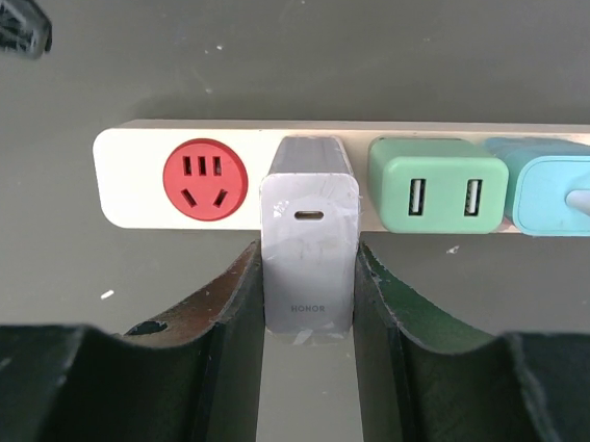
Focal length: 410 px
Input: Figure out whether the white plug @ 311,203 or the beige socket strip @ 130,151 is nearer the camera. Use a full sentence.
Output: In the comparison between the beige socket strip @ 130,151 and the white plug @ 311,203, the closer to the camera is the white plug.
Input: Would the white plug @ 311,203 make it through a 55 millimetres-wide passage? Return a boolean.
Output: True
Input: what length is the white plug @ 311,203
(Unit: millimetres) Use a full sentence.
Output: In real life, the white plug @ 311,203 is about 72 millimetres long.
